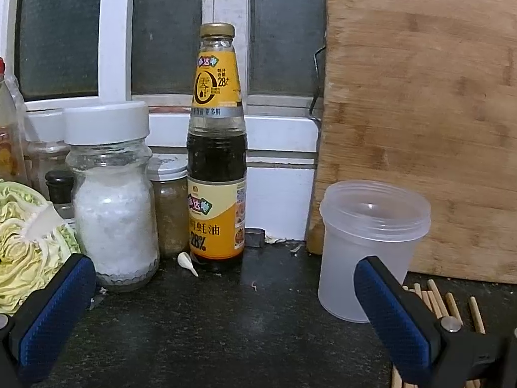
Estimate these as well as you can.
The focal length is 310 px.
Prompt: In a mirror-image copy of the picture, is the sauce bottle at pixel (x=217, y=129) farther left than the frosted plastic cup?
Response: no

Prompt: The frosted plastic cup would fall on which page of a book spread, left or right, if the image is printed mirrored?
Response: left

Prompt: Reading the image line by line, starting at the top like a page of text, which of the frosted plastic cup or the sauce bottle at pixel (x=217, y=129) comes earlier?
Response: the sauce bottle

